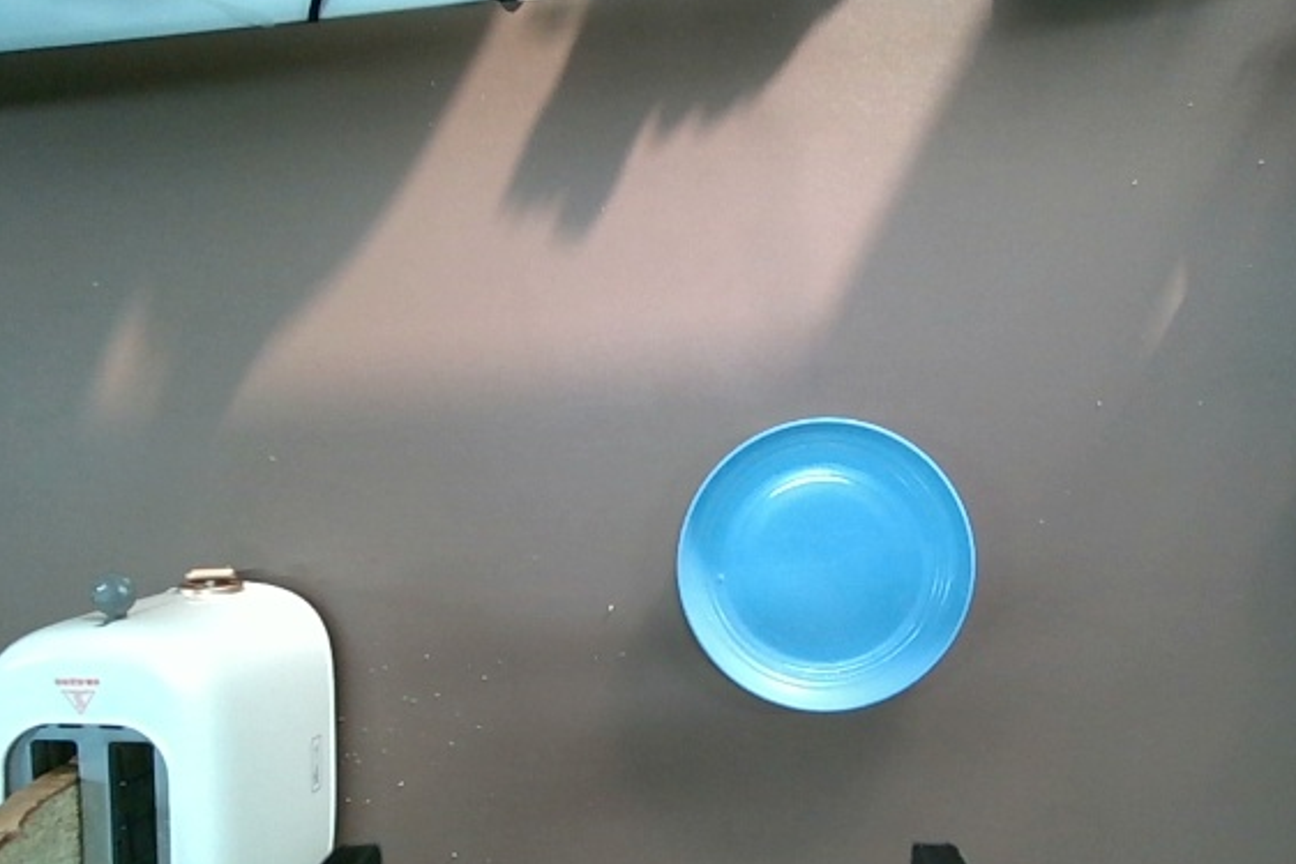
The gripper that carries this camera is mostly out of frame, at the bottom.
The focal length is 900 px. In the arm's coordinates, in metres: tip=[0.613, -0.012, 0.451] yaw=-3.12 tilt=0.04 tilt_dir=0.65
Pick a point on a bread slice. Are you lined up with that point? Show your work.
Bread slice: pixel (24, 851)
Where the gripper would land: (712, 544)
Error right in the image: about -0.342 m
Error up in the image: about -0.125 m
Image right, in the arm's axes = (cos(yaw), sin(yaw)) = (cos(-3.12), sin(-3.12)) = (-1.000, -0.022)
Image up, in the arm's axes = (-sin(yaw), cos(yaw)) = (0.022, -1.000)
Move = error right * image right + error up * image up = -0.342 * (-1.000, -0.022) + (-0.125) * (0.022, -1.000) = (0.339, 0.133) m
Target = tip + move = (0.613, -0.012) + (0.339, 0.133) = (0.952, 0.121) m
Distance to move = sqrt(0.339^2 + 0.133^2) = 0.364 m
Lined up (within 0.02 m)? 0.364 >= 0.02, so no
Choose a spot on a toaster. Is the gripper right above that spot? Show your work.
Toaster: pixel (187, 701)
Where the gripper would land: (712, 544)
Error right in the image: about -0.277 m
Error up in the image: about -0.060 m
Image right, in the arm's axes = (cos(yaw), sin(yaw)) = (cos(-3.12), sin(-3.12)) = (-1.000, -0.022)
Image up, in the arm's axes = (-sin(yaw), cos(yaw)) = (0.022, -1.000)
Move = error right * image right + error up * image up = -0.277 * (-1.000, -0.022) + (-0.060) * (0.022, -1.000) = (0.276, 0.066) m
Target = tip + move = (0.613, -0.012) + (0.276, 0.066) = (0.889, 0.054) m
Distance to move = sqrt(0.276^2 + 0.066^2) = 0.284 m
Lined up (within 0.02 m)? 0.284 >= 0.02, so no
